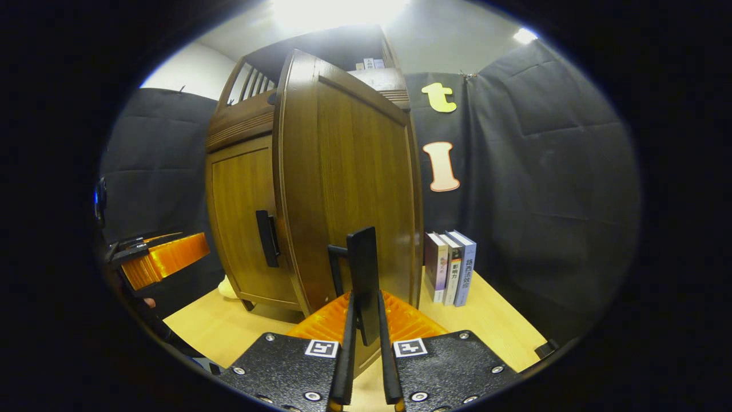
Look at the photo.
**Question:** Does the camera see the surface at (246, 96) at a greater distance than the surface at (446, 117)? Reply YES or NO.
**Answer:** NO

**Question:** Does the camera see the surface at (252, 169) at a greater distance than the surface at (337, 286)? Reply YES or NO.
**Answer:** YES

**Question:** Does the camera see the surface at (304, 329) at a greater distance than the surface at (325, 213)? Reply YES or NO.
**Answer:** NO

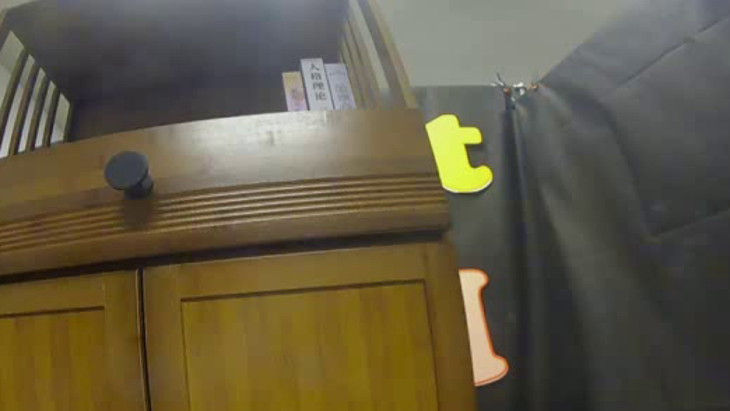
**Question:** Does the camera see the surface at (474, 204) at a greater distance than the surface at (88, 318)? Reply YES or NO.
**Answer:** YES

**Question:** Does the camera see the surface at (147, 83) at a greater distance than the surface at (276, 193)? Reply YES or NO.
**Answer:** YES

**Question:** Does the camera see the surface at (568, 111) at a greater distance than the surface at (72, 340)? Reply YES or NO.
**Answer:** YES

